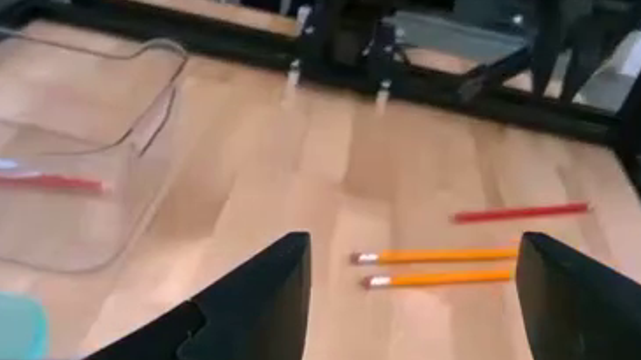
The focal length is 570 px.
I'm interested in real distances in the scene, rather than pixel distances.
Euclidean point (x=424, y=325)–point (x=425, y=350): 21 mm
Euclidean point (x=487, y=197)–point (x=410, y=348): 217 mm
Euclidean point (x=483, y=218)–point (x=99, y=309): 335 mm
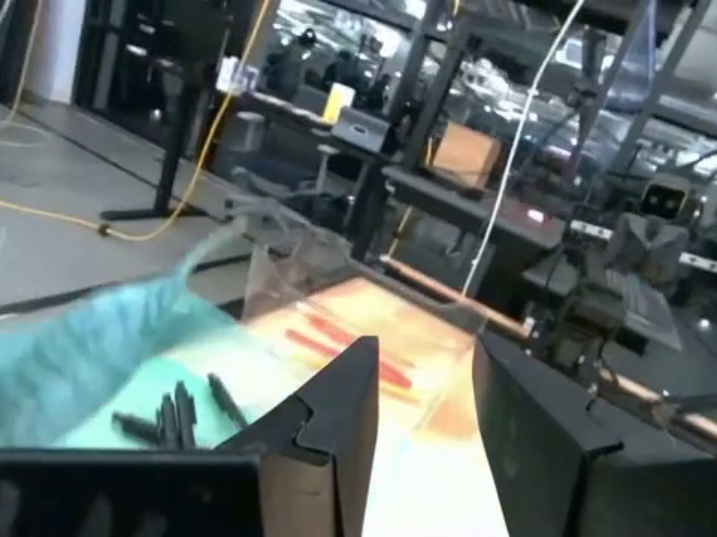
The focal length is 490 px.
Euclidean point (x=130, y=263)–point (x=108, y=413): 2285 mm
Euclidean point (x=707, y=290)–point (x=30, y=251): 2544 mm
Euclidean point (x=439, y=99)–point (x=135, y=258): 1911 mm
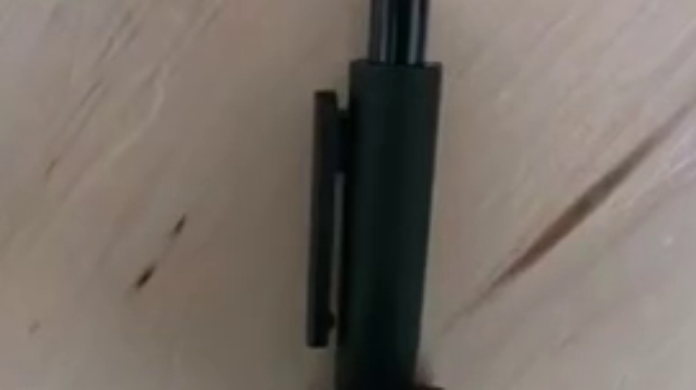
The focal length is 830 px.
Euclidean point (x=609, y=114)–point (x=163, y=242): 57 mm
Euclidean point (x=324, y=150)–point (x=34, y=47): 35 mm
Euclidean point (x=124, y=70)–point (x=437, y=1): 37 mm
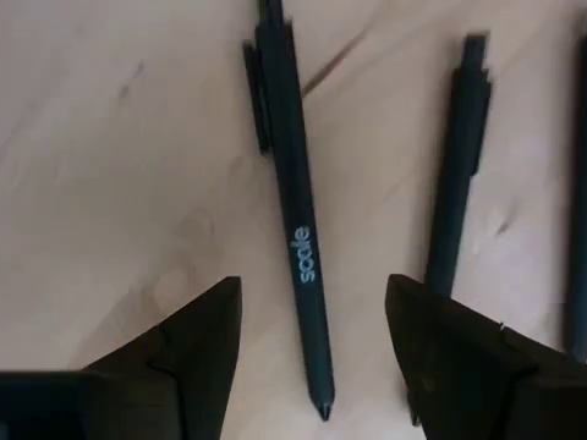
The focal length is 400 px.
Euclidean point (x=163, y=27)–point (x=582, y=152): 153 mm
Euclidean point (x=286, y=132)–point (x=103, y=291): 81 mm
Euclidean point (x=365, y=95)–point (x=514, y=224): 89 mm
